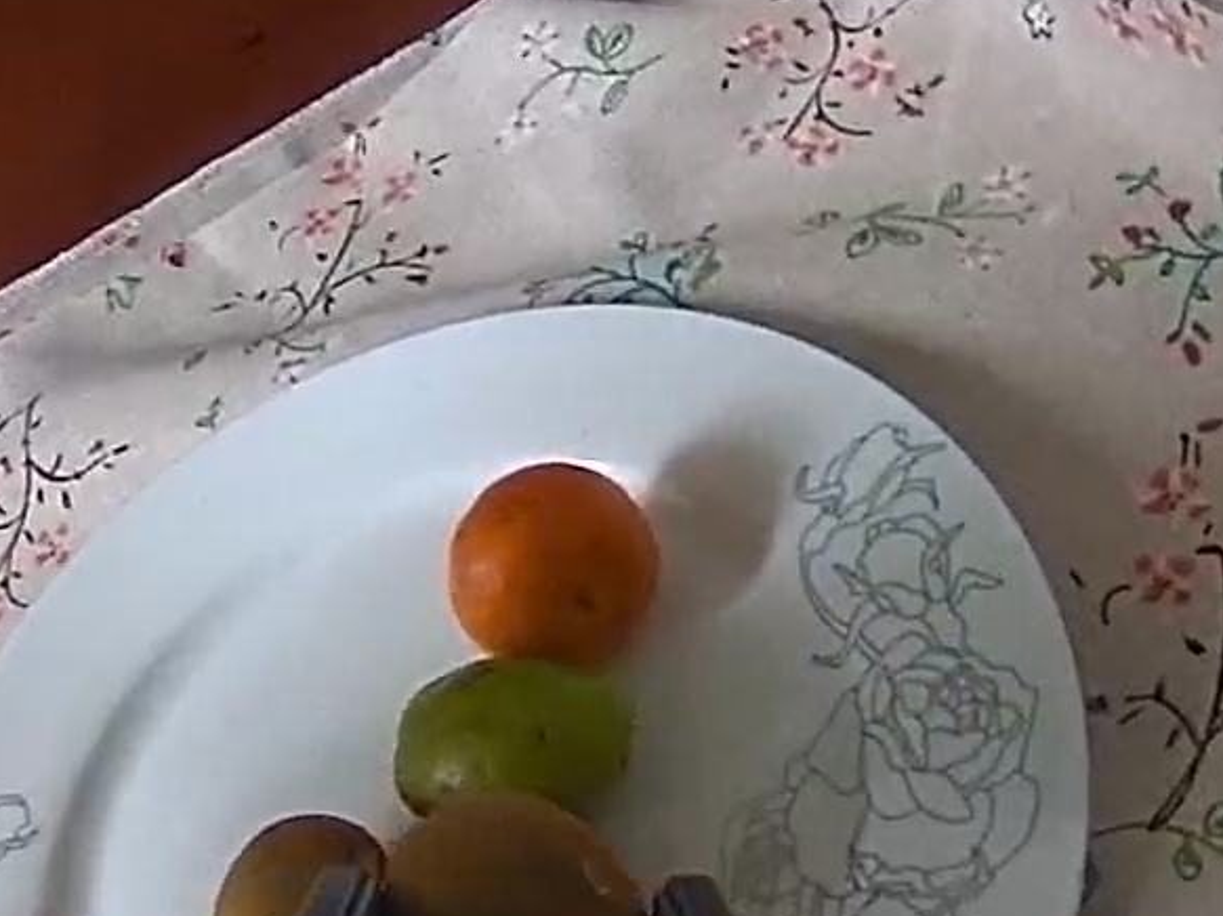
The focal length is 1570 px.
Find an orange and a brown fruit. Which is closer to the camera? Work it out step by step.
Orange: at (555, 547), depth ≈ 23.6 cm
Brown fruit: at (509, 898), depth ≈ 13.7 cm
Depths: 13.7 < 23.6
Answer: brown fruit
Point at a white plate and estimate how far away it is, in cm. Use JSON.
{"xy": [860, 727], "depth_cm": 22.3}
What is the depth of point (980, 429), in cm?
24.7
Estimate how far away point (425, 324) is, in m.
0.317
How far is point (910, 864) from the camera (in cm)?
20.3
